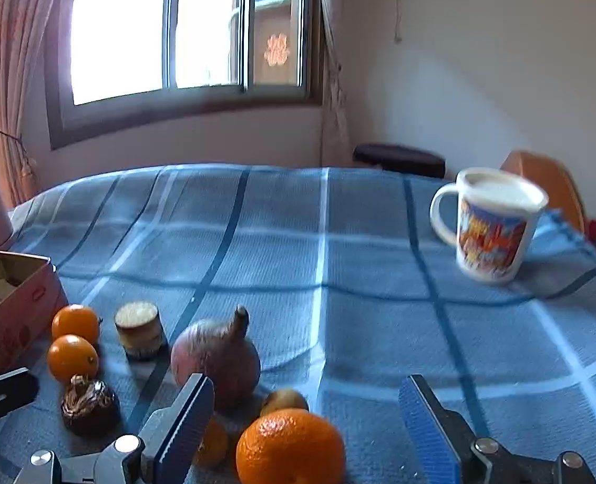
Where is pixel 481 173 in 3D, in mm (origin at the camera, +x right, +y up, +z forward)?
(194, 80, 303)

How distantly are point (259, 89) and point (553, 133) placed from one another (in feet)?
6.347

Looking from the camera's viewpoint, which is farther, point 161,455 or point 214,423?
point 214,423

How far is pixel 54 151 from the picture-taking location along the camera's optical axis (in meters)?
0.927

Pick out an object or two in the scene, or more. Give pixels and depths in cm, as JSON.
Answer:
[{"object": "blue checked tablecloth", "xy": [354, 274], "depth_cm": 29.1}]

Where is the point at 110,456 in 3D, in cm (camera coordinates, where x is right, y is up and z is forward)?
(-4.7, -5.0, 5.6)

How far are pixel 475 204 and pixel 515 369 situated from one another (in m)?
0.150

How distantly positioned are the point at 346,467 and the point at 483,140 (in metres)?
2.350

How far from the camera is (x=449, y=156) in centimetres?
211.6

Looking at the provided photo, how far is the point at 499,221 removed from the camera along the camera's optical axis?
25.1 centimetres

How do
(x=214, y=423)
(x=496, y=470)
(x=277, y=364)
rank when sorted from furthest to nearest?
(x=277, y=364)
(x=214, y=423)
(x=496, y=470)

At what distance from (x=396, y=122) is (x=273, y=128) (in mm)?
974

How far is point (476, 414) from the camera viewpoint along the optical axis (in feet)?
0.499

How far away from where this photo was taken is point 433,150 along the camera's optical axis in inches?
85.46

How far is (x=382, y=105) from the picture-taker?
7.453 feet

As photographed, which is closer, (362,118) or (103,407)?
(103,407)

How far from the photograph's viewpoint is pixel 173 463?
65 mm

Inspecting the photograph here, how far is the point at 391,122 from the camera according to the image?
228.8 centimetres
